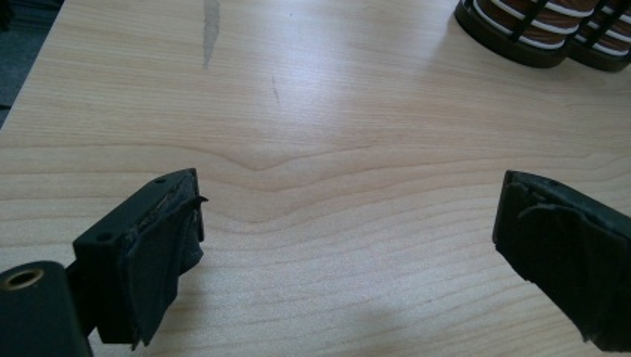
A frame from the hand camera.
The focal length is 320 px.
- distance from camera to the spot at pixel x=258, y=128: 6.0 inches
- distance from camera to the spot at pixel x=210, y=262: 4.3 inches
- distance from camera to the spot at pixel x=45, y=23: 6.7 inches
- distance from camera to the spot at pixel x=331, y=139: 6.3 inches
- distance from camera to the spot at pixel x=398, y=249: 5.2 inches
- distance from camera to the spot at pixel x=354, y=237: 5.1 inches
